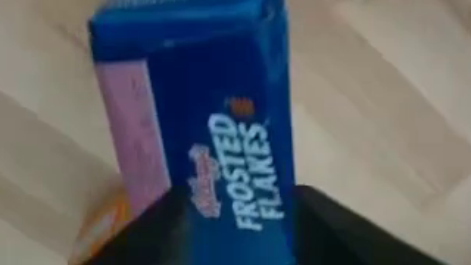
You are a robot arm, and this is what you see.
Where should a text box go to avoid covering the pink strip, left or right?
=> right
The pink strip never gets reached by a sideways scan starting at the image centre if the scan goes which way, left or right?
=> right
